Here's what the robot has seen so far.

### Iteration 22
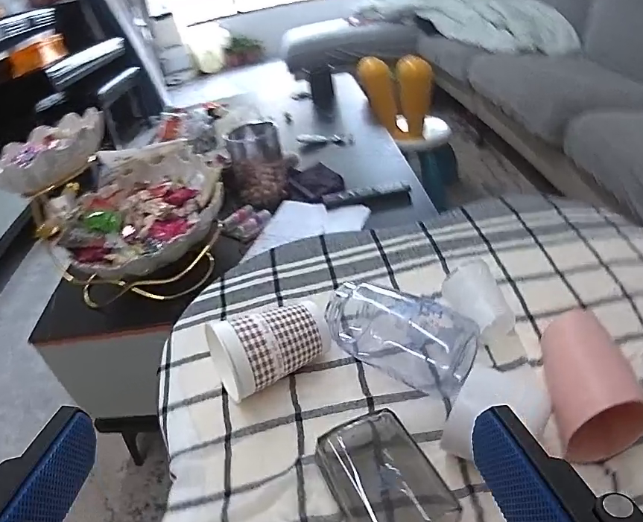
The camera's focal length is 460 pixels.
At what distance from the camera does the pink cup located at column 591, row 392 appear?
Approximately 26.4 centimeters

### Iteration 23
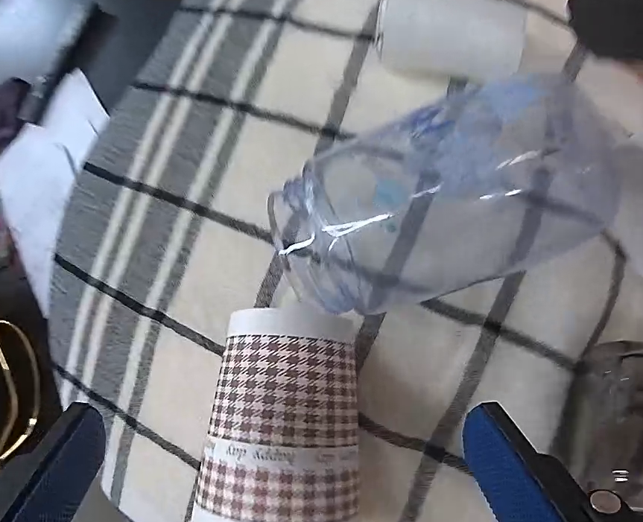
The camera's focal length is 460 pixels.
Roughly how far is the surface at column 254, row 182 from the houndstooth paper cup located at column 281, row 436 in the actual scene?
Approximately 13.2 centimeters
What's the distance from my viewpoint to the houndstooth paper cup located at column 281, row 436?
Approximately 14.7 centimeters

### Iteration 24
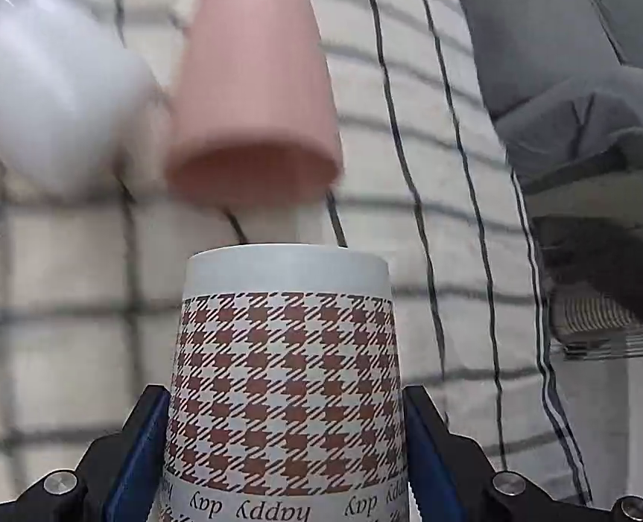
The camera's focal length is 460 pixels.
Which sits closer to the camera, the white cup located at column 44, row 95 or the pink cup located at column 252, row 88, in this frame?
The white cup
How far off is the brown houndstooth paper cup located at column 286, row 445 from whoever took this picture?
Approximately 8.1 centimeters
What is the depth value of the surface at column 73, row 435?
Approximately 15.7 centimeters
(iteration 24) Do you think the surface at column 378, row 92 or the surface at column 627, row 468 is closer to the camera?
The surface at column 378, row 92
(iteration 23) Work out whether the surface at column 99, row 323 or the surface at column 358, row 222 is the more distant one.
The surface at column 99, row 323
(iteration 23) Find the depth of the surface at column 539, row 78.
Approximately 14.4 centimeters
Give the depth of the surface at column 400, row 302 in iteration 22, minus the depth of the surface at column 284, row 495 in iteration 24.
28.3 centimeters
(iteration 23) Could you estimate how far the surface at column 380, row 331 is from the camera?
Approximately 20.2 centimeters
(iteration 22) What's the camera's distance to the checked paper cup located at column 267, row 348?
Approximately 36.0 centimeters
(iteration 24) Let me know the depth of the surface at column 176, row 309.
Approximately 19.1 centimeters
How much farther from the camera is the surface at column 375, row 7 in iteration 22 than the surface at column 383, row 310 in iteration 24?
241.6 centimeters
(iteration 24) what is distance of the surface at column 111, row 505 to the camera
Approximately 6.7 centimeters
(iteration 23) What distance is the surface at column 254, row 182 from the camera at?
Approximately 23.1 centimeters
